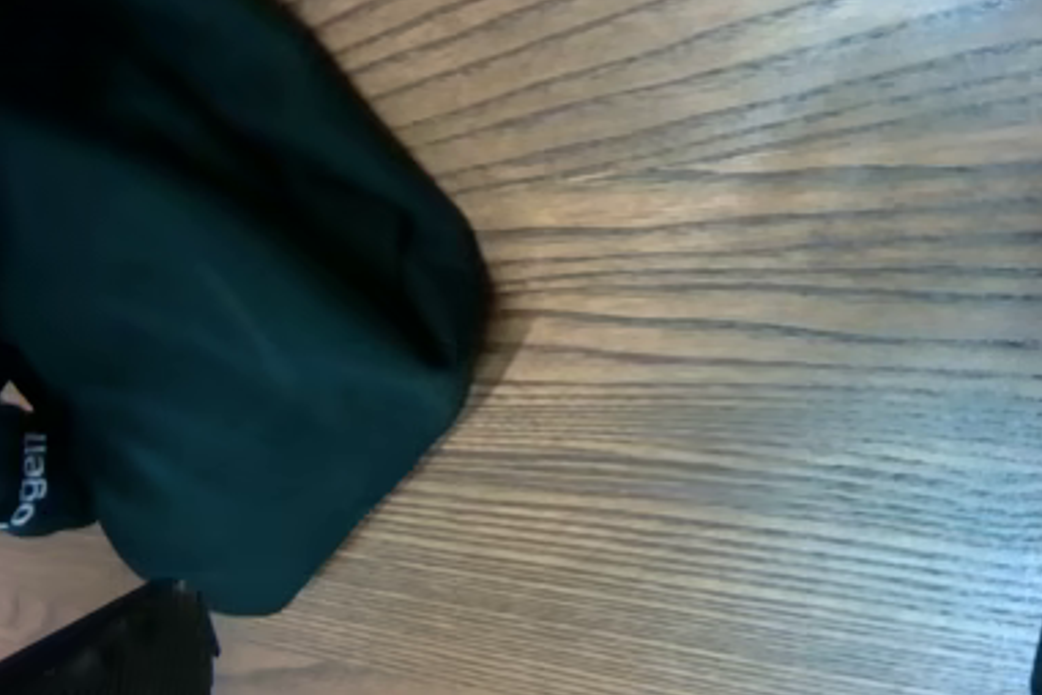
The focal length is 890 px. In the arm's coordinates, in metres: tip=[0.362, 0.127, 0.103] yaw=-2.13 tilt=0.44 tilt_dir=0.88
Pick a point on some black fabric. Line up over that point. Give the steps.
Black fabric: at (99, 209)
Spot straight below the gripper: (849, 296)
Gap right in the image ≈ -0.192 m
Gap up in the image ≈ 0.003 m
Image right, in the arm's axes = (cos(yaw), sin(yaw)) = (cos(-2.13), sin(-2.13)) = (-0.531, -0.848)
Image up, in the arm's axes = (-sin(yaw), cos(yaw)) = (0.848, -0.531)
Move = gap right × image right + gap up × image up = -0.192 × (-0.531, -0.848) + 0.003 × (0.848, -0.531) = (0.104, 0.161) m
New position = tip + move = (0.362, 0.127) + (0.104, 0.161) = (0.466, 0.288) m
Distance to move = √(0.104² + 0.161²) = 0.192 m
Lined up already (within 0.02 m)? 0.192 ≥ 0.02, so no
